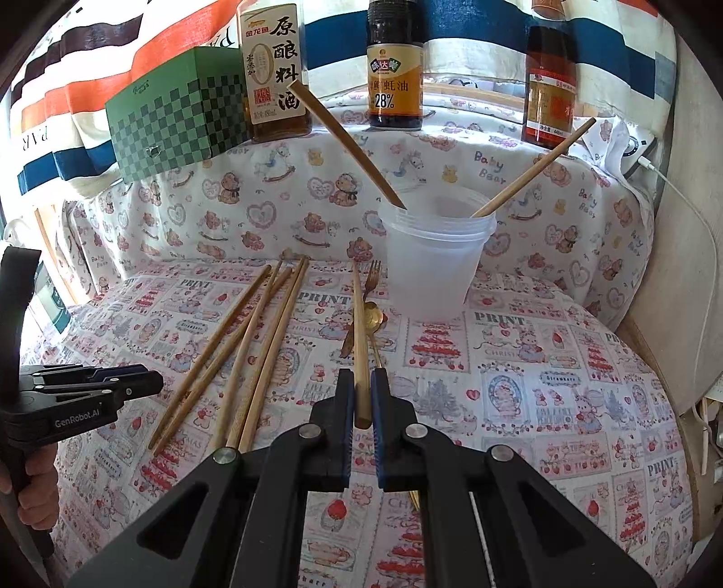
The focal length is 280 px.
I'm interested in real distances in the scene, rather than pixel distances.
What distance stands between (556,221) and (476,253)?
149 millimetres

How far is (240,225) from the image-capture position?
29.8 cm

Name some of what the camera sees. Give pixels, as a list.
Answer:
- wooden chopstick [360,344]

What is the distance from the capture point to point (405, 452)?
0.072 meters

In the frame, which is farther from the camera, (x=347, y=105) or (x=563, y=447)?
(x=347, y=105)

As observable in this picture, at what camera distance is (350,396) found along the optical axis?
0.099 metres

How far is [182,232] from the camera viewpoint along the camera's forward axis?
1.017ft

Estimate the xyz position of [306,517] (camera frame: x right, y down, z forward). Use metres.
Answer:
(-0.032, 0.123, 0.124)

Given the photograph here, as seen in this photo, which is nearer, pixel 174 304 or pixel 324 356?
pixel 324 356

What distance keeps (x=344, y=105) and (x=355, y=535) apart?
1.419ft

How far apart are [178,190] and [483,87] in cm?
45.1

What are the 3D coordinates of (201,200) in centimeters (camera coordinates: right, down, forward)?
(-19.4, -12.7, 27.8)

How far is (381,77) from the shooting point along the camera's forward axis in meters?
0.208

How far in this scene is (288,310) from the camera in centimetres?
25.4

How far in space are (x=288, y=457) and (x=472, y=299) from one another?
24.6 centimetres

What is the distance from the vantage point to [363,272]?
1.006 feet

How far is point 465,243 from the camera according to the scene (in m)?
0.181

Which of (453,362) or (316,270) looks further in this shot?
(316,270)
